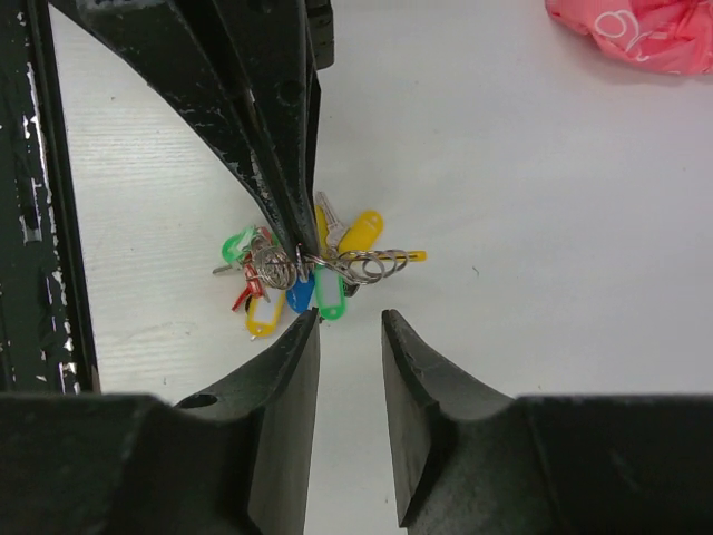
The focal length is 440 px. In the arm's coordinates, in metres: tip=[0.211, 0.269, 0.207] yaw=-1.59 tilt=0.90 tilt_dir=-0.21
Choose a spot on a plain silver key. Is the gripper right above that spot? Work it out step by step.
Plain silver key: at (338, 229)
Going straight down, the gripper lands at: (294, 286)
Gap right in the image ≈ 0.034 m
Gap up in the image ≈ 0.045 m
Image right, in the arm's axes = (cos(yaw), sin(yaw)) = (cos(-1.59), sin(-1.59)) = (-0.019, -1.000)
Image up, in the arm's axes = (-sin(yaw), cos(yaw)) = (1.000, -0.019)
Move = gap right × image right + gap up × image up = 0.034 × (-0.019, -1.000) + 0.045 × (1.000, -0.019) = (0.044, -0.035) m
New position = tip + move = (0.211, 0.269) + (0.044, -0.035) = (0.255, 0.234) m
Length of the move = √(0.044² + (-0.035)²) = 0.056 m
Lined up (within 0.02 m)? 0.056 ≥ 0.02, so no
